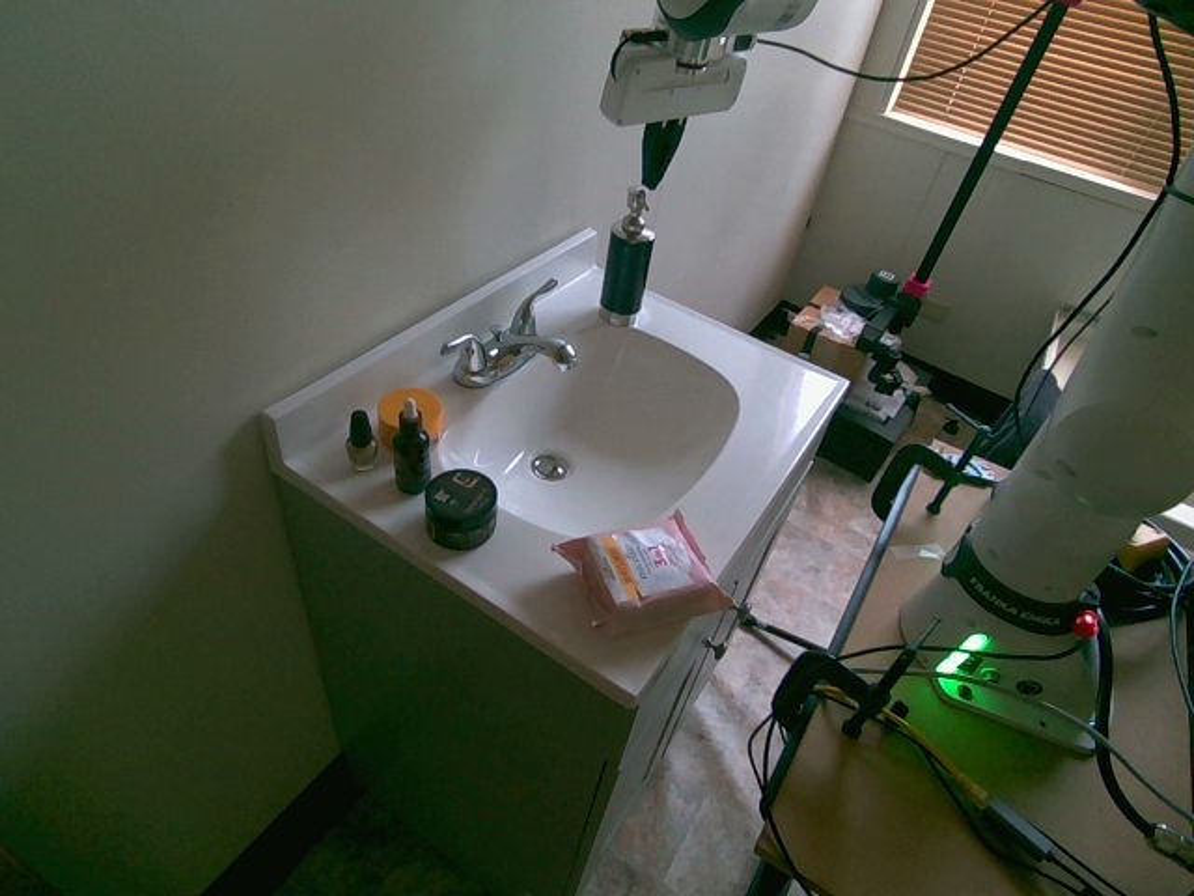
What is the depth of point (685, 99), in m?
0.89
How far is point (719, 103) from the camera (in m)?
0.93
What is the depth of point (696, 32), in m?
0.70
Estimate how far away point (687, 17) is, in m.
0.69
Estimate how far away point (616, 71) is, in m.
0.81
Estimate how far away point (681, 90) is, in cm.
87.3
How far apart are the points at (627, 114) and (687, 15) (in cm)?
17.1
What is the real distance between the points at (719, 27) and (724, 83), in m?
0.23
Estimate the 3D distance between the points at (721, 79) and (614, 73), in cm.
16.1
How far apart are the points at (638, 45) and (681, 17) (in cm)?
13.2
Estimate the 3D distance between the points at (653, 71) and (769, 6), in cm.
16.0
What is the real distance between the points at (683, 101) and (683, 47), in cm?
7.7
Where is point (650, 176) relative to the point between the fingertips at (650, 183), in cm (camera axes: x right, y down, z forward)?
-0.1, -0.3, -1.9
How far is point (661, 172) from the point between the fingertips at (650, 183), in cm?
2.4
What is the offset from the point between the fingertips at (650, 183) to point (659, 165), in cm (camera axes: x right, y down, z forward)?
1.0, -1.3, -3.0
